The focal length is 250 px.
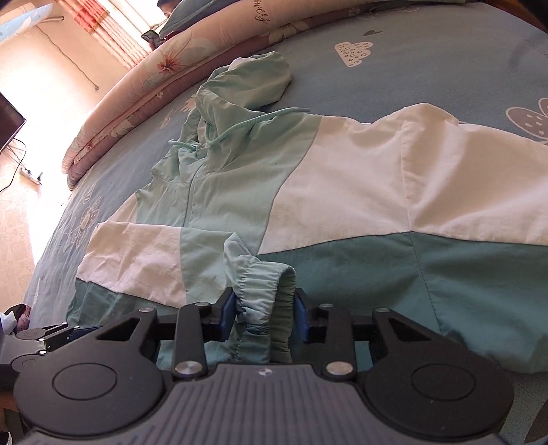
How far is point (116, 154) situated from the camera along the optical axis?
2.557 feet

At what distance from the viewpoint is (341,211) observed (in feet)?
0.597

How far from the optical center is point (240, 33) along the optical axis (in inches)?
20.99

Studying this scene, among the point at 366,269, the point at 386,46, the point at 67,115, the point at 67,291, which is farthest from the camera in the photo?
the point at 67,115

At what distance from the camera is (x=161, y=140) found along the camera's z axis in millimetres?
535

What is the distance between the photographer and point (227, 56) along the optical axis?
622mm

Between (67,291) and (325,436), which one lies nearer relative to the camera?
(325,436)

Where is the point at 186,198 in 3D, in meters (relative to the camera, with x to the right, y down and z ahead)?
(-0.100, -0.048, 0.309)

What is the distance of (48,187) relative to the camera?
1360 mm

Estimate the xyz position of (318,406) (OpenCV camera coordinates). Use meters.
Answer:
(0.011, 0.036, 0.045)

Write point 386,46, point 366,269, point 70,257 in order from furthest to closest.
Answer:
point 70,257 > point 386,46 > point 366,269

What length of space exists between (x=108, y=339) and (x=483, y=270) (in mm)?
182

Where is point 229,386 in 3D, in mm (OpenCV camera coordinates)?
(-8, 35, 51)

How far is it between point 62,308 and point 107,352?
21.93 inches

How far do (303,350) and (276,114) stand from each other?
238 millimetres

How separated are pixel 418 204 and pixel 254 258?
0.113m

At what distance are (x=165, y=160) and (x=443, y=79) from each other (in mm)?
423

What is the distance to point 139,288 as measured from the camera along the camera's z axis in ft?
0.892

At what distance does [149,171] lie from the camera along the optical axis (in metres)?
0.465

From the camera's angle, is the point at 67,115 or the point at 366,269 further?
the point at 67,115

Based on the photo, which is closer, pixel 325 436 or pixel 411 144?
pixel 325 436

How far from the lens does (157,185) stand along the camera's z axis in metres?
0.383

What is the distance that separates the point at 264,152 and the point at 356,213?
14.2 centimetres
